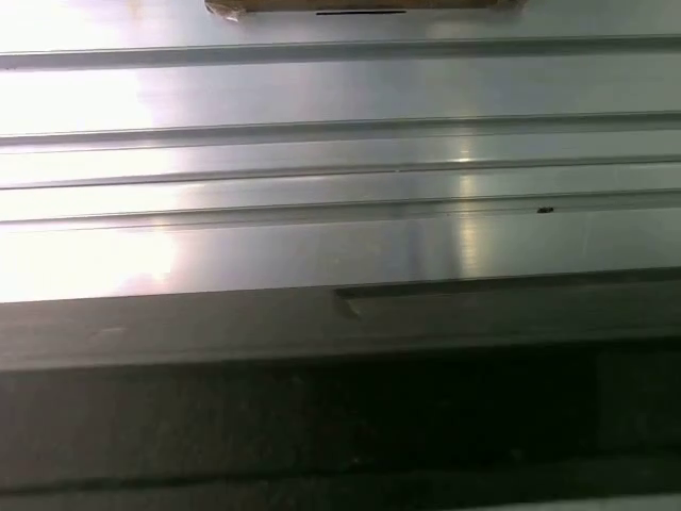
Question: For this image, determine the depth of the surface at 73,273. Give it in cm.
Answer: 21.2 cm

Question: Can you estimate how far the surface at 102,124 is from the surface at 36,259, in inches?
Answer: 3.0 in

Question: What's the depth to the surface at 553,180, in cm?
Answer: 21.8 cm

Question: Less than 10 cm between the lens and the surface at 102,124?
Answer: no

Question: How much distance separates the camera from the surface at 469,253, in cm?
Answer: 22.3 cm

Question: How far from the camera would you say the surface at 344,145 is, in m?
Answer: 0.209 m

